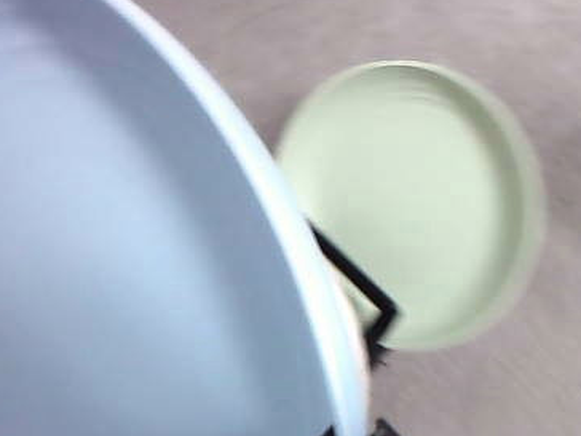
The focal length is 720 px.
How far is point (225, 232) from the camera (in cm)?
13.8
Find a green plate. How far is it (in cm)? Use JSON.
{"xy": [420, 202], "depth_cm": 51.4}
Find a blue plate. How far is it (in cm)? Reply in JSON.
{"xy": [47, 283], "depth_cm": 16.5}
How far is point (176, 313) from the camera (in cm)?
14.9
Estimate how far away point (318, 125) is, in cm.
51.3
